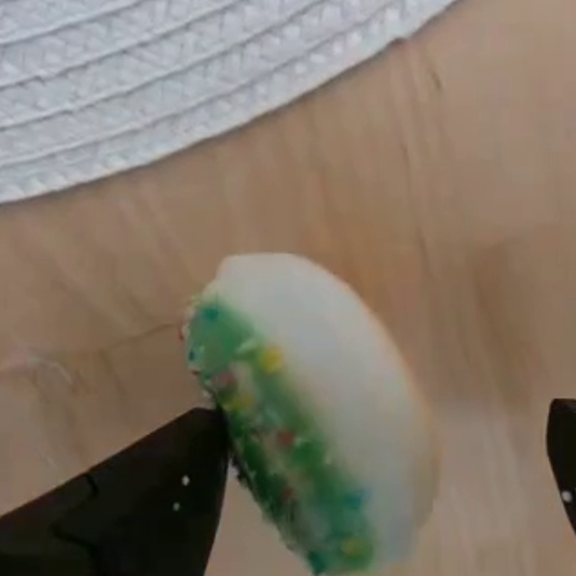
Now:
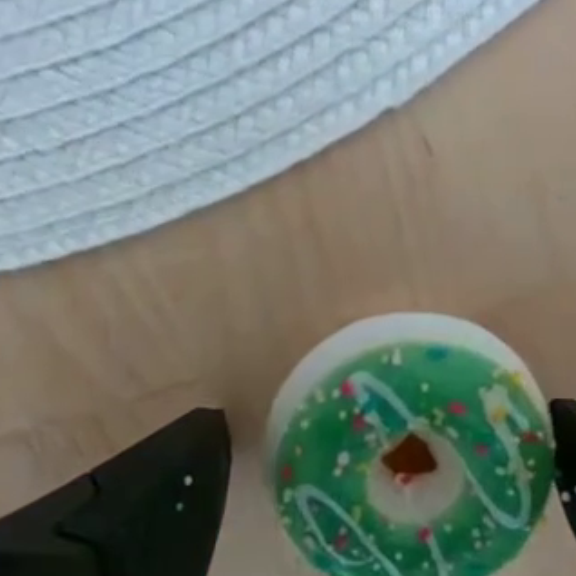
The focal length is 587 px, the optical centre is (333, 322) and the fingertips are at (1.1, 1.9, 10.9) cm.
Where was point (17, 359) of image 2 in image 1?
[21, 292]
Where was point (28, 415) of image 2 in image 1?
[33, 350]
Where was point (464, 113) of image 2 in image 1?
[475, 44]
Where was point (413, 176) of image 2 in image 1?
[421, 109]
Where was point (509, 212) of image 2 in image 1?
[516, 148]
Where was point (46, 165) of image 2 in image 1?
[47, 92]
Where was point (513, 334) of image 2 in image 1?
[515, 274]
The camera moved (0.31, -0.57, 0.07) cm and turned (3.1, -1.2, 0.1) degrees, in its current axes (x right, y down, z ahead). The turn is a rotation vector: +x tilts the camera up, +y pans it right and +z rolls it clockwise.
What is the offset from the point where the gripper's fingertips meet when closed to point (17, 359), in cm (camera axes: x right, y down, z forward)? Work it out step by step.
In image 1: (21, 292)
Lens distortion: small
Corrected for the turn = (21, 292) rotated by (-3.1, 1.2, -0.1) degrees = (37, 324)
Shift in y = 324 - 359 = -35 px
Pixels from centre = 324 - 322 = 2 px
Depth = (focal length * move down - pixels from centre * move ahead) / shift = (587 * (-0.57) - 2 * 0.07) / (-35) = (-334.59 - 0.14) / (-35) = -334.73 / (-35) = 9.6 cm
Right of the camera = (x - centre x) * depth / focal length = (17 - 333) * 9.6 / 587 = -5.2 cm
Down from the camera = (y - centre y) * depth / focal length = (359 - 322) * 9.6 / 587 = 0.6 cm
From the fingertips = (right, down, depth) - fingertips = (-5.2, 0.6, 9.6) - (1.1, 1.9, 10.9) = (-6.3, -1.3, -1.3) cm
Is that point where the fingertips would close? no
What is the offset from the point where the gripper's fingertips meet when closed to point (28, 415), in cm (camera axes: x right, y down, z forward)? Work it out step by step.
In image 1: (33, 350)
Lens distortion: small
Corrected for the turn = (33, 350) rotated by (-3.1, 1.2, -0.1) degrees = (47, 382)
Shift in y = 382 - 415 = -33 px
Pixels from centre = 382 - 322 = 60 px
Depth = (focal length * move down - pixels from centre * move ahead) / shift = (587 * (-0.57) - 60 * 0.07) / (-33) = (-334.59 - 4.2) / (-33) = -338.79 / (-33) = 10.3 cm
Right of the camera = (x - centre x) * depth / focal length = (28 - 333) * 10.3 / 587 = -5.4 cm
Down from the camera = (y - centre y) * depth / focal length = (415 - 322) * 10.3 / 587 = 1.6 cm
From the fingertips = (right, down, depth) - fingertips = (-5.4, 1.6, 10.3) - (1.1, 1.9, 10.9) = (-6.5, -0.3, -0.6) cm
Is that point where the fingertips would close? no
